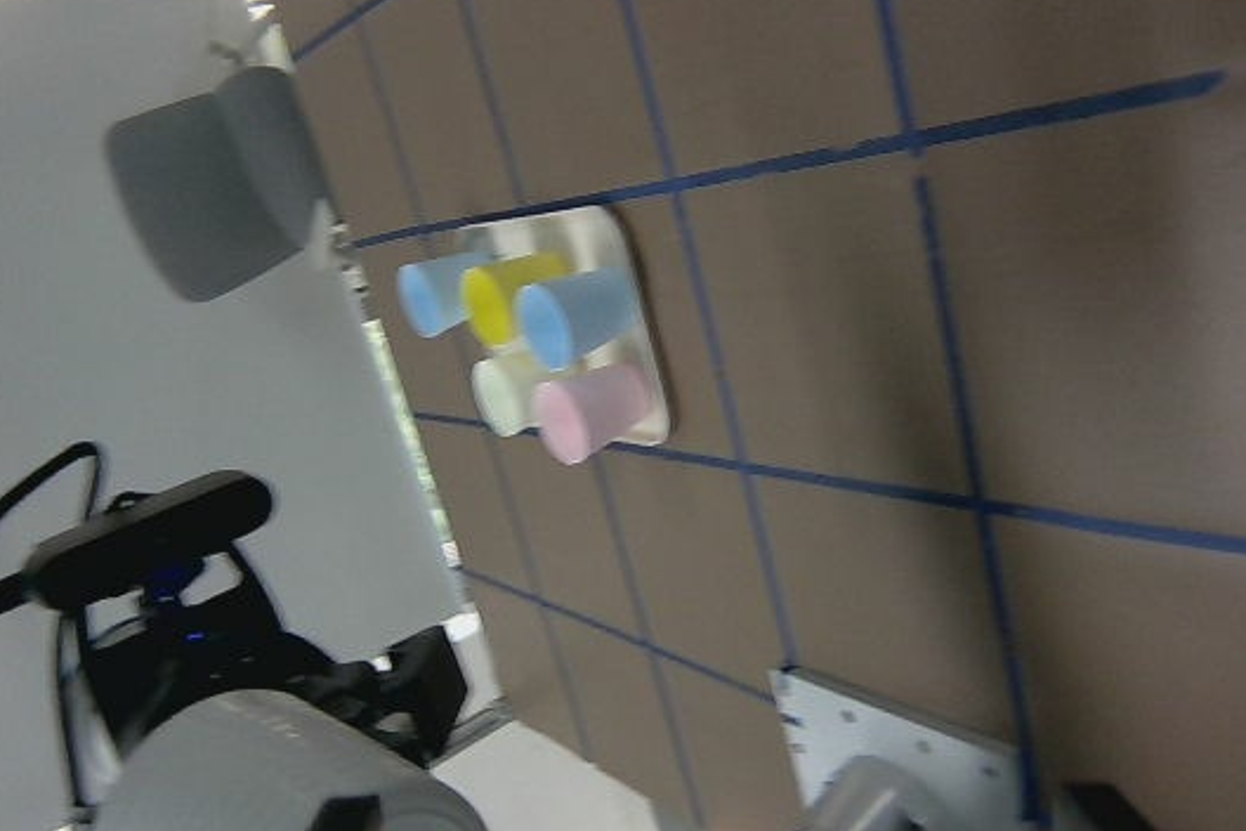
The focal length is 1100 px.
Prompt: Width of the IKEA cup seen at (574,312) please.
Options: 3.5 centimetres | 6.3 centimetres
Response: 6.3 centimetres

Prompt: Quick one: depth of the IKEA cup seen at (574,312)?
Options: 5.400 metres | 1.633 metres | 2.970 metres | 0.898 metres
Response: 0.898 metres

